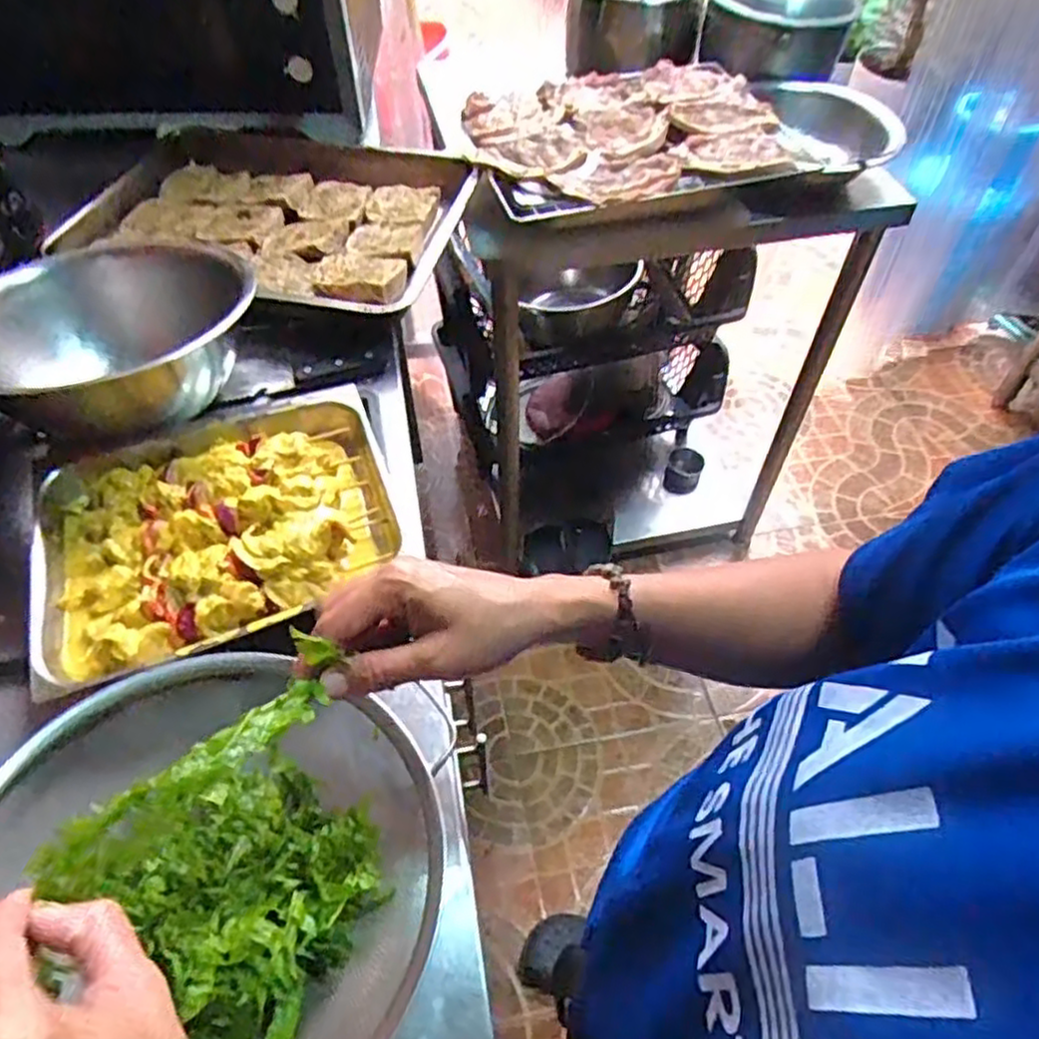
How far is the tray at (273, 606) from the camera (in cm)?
58.1
